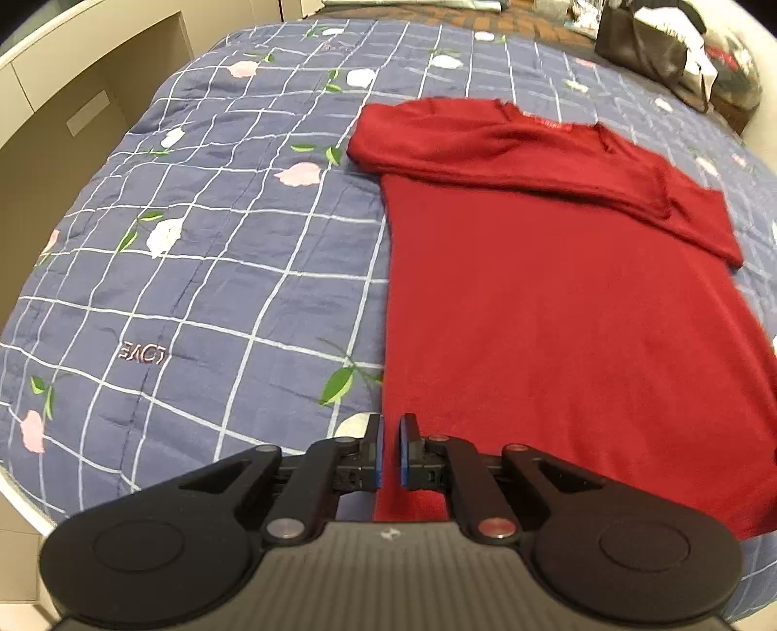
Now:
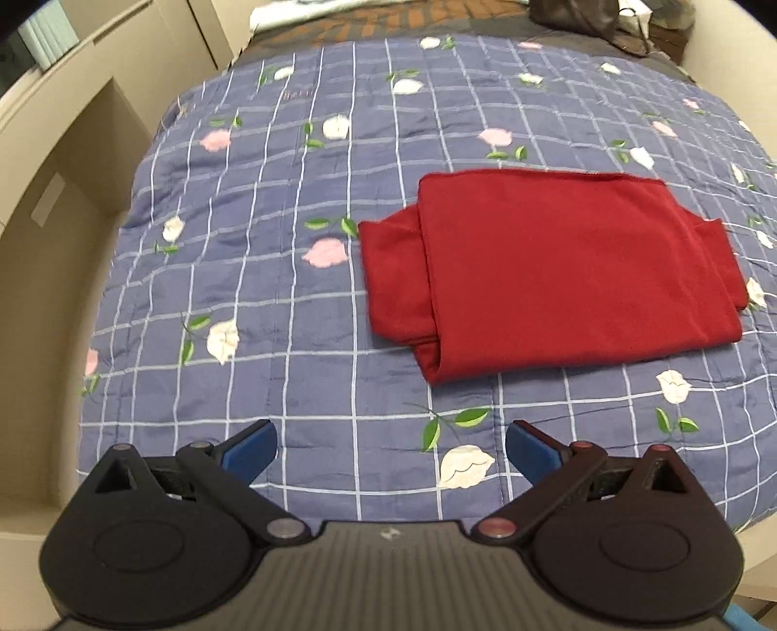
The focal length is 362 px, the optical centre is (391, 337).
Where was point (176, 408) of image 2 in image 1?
[93, 293]
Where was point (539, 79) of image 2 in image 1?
[586, 88]
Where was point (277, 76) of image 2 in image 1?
[325, 33]
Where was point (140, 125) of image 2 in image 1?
hidden
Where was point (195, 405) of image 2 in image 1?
[112, 293]
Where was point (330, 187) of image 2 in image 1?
[332, 123]
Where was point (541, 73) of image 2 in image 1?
[589, 85]
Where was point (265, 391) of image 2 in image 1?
[179, 292]
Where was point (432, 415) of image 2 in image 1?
[348, 362]
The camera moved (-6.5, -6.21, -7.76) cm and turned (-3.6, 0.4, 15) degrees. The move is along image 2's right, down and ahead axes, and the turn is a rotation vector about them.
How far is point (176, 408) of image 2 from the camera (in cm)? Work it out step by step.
Match in image 1: (93, 293)
Lens distortion: too large to triangulate
Depth by eye ~ 34.7 cm
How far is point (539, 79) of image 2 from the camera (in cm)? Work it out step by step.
Match in image 1: (586, 88)
Lens distortion: too large to triangulate
Depth by eye ~ 51.4 cm
